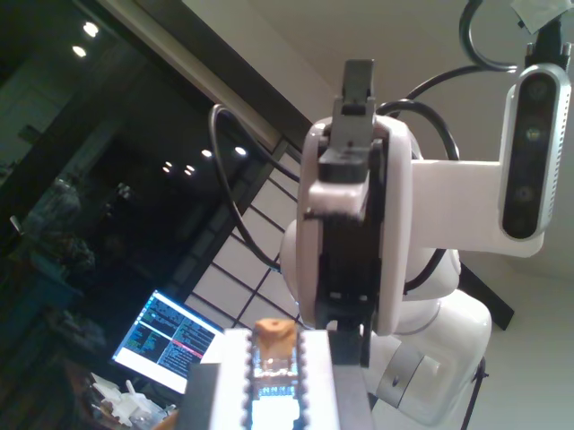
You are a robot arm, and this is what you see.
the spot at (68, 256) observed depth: 258.0 centimetres.
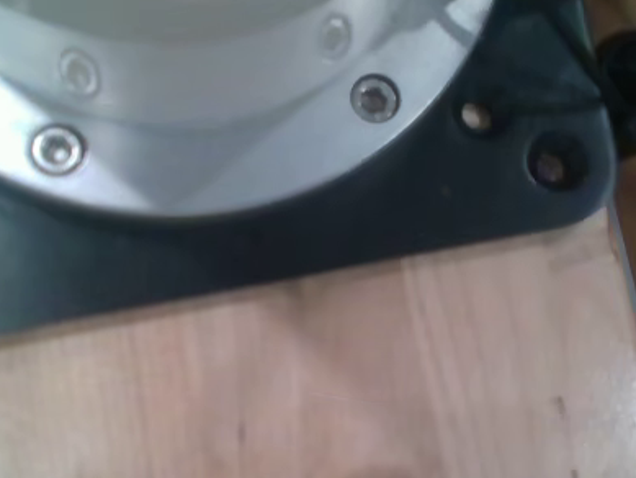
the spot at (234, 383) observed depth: 17.6 centimetres.
